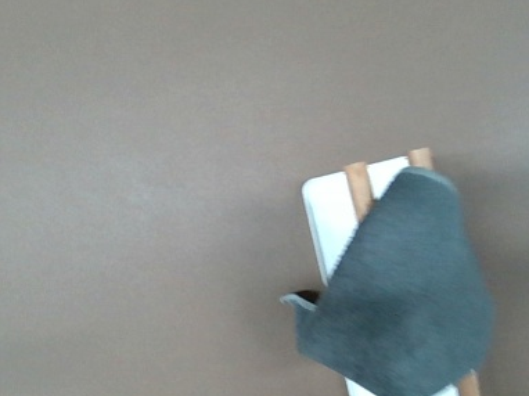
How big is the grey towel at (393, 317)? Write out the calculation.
Actual size: about 11.8 cm
Edge pixels: (342, 373), (466, 240)
Apparent size = sqrt((466 - 342)^2 + (373 - 240)^2) = 182 px
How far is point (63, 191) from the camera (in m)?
0.465
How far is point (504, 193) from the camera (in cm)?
43.6
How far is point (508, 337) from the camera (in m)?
0.445
